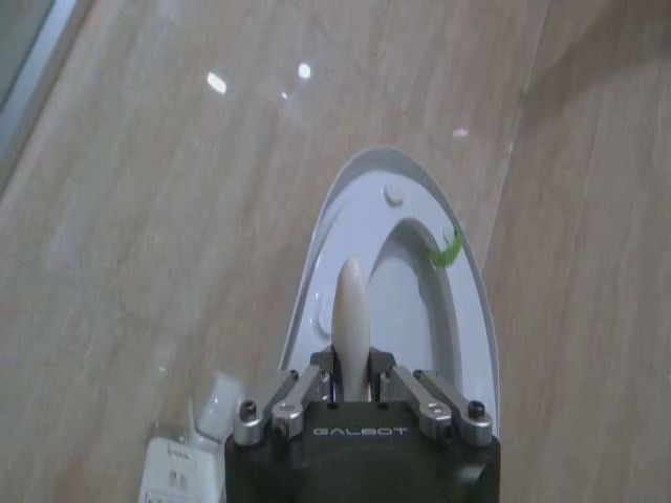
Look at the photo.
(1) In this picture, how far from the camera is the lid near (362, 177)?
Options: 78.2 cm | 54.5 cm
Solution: 54.5 cm
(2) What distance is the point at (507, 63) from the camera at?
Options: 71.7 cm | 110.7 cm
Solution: 110.7 cm
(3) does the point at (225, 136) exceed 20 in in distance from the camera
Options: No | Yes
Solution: Yes
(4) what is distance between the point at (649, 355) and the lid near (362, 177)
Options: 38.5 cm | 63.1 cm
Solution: 63.1 cm
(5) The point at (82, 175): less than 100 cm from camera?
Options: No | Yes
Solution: Yes
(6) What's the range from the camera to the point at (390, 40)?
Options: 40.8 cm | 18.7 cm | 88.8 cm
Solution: 88.8 cm
